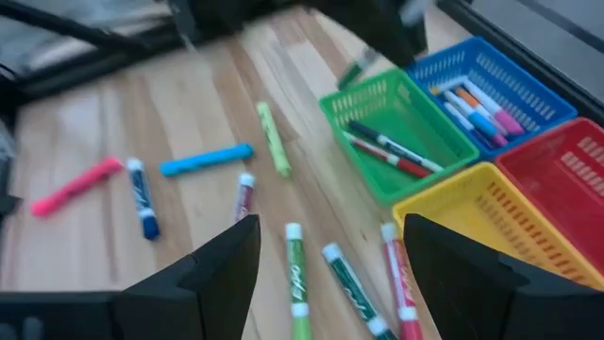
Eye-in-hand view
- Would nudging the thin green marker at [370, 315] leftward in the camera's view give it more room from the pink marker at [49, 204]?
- no
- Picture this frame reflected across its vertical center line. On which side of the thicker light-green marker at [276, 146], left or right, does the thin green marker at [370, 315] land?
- left
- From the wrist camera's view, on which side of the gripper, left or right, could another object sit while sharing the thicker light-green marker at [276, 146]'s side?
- left
